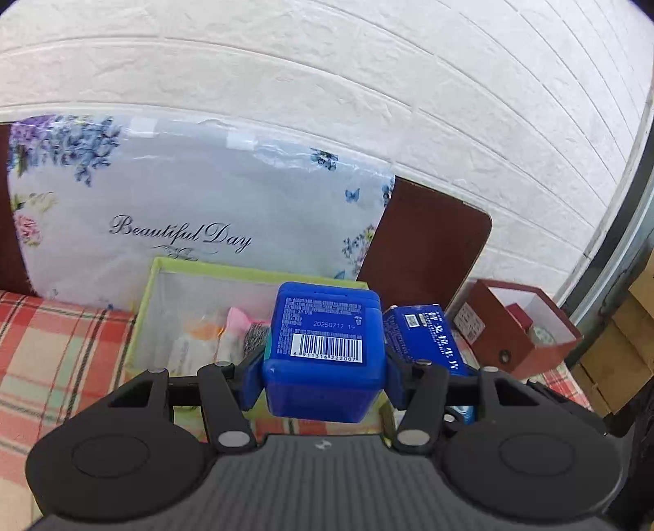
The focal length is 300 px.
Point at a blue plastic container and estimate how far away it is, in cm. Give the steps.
Pixel: (325, 358)
Endpoints: (267, 347), (385, 359)
Apparent size = √((385 − 267)² + (359 − 347)²) = 119 px
Physical size ≈ 4.8 cm
Depth = focal length × physical size ÷ apparent size = 300 × 4.8 ÷ 119 = 12.1 cm
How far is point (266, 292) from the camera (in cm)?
38.7
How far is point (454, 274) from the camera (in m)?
0.47
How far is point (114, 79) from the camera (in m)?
0.21
